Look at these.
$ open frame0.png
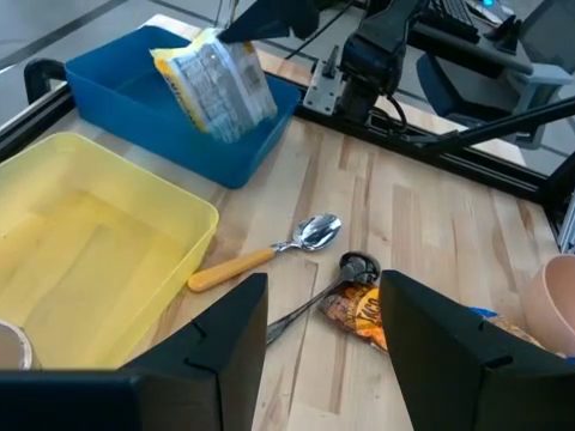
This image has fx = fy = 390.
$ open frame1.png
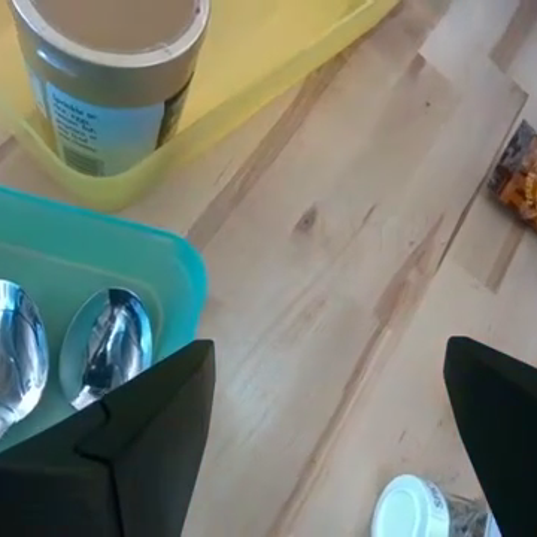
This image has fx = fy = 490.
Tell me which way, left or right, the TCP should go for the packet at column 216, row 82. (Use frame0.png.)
Hmm, left.
